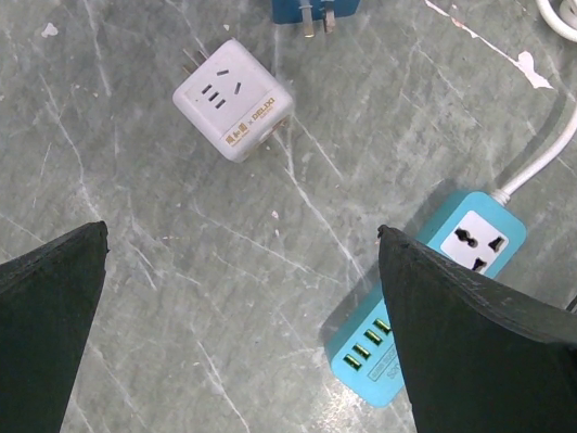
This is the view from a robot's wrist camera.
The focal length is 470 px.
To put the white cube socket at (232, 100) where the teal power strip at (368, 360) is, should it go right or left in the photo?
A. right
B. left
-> A.
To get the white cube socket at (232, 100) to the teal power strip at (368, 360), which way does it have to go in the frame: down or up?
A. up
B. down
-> B.
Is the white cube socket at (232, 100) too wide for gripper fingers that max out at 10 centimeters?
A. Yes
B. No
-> B.
